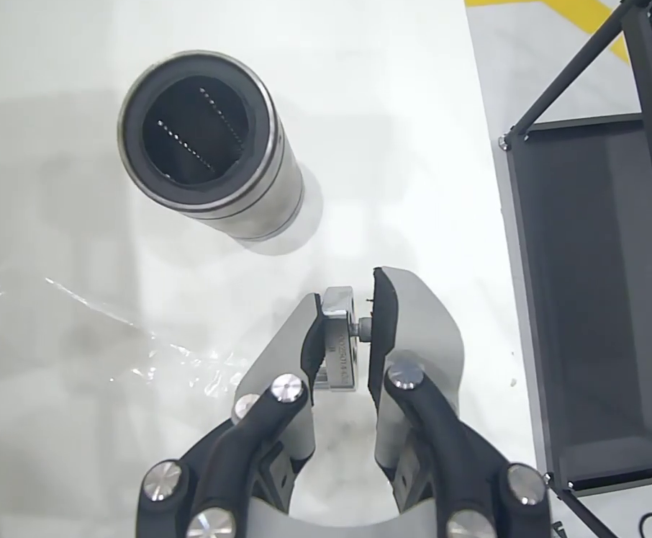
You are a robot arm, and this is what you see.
The distance from the camera to the small metal block at [340, 352] comes out to 12 cm.
Of the metal cylinder at [210, 159] and the surface at [104, 101], the lower depth value goes to the metal cylinder at [210, 159].
Out of the surface at [205, 194] and the surface at [38, 220], the one further from the camera is the surface at [38, 220].
From the camera's viewpoint, the farther of the surface at [280, 214] and the surface at [89, 403] is the surface at [89, 403].
